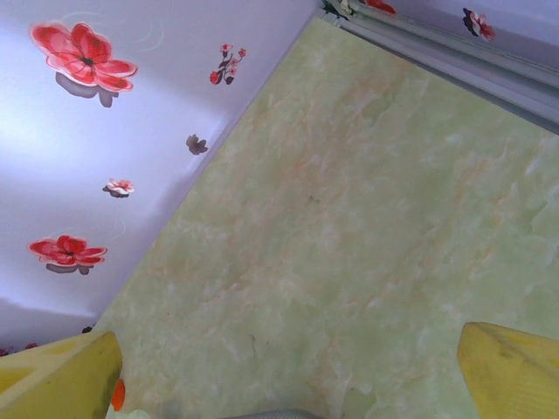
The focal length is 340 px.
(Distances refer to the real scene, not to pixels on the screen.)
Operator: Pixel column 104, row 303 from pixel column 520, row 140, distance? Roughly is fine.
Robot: 75 cm.
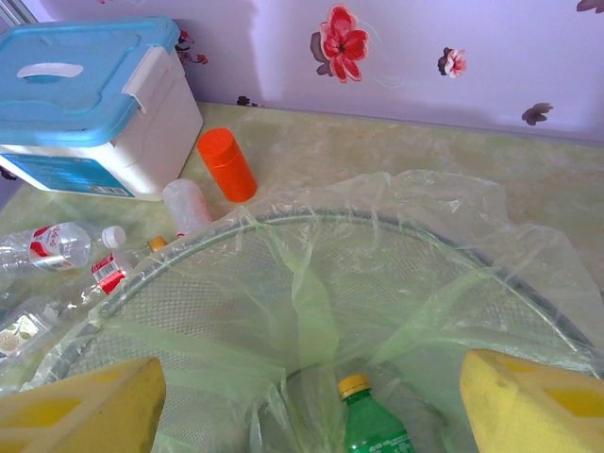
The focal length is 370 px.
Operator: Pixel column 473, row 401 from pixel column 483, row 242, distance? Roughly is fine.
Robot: 9 cm.
